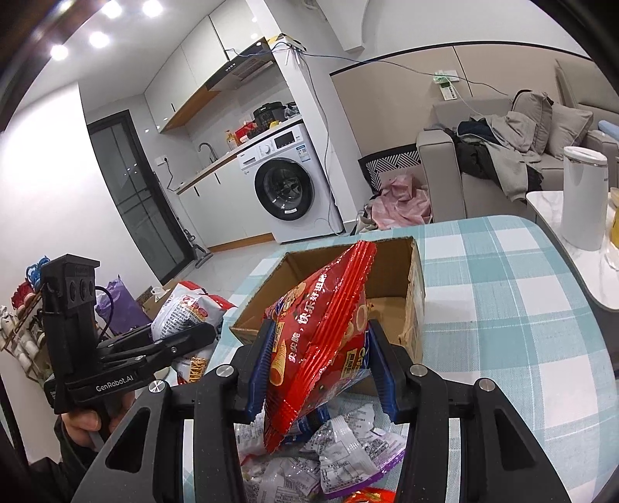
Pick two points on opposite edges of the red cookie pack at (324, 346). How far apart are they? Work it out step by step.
True span ≈ 4.3 cm
Endpoints: (273, 344), (367, 349)
Span in the image = √((367 - 273)² + (349 - 344)²) = 94 px
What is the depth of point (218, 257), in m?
2.91
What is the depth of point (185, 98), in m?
2.01
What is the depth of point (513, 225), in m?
0.41
